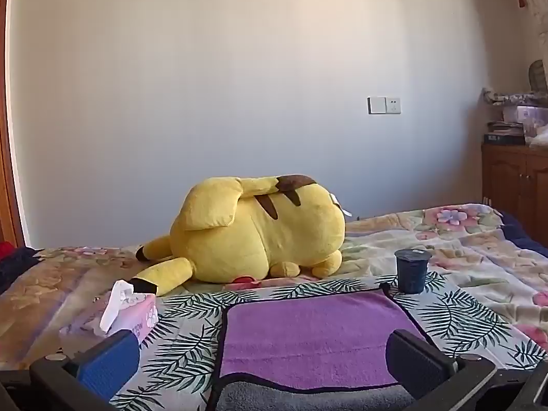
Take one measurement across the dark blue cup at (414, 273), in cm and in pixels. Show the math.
True size ≈ 7.9 cm
Edges: (412, 248), (416, 294)
Size in the image = √((416 - 412)² + (294 - 248)²) = 46 px
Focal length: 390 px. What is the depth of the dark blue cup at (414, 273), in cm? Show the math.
Depth = focal length × true size / size in the image = 390 × 7.9 / 46 = 67.0 cm
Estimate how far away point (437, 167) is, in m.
1.795
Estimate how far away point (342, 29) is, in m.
1.596
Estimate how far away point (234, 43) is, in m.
1.586
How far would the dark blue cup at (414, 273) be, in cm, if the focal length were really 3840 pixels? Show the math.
Depth = focal length × true size / size in the image = 3840 × 7.9 / 46 = 659.5 cm
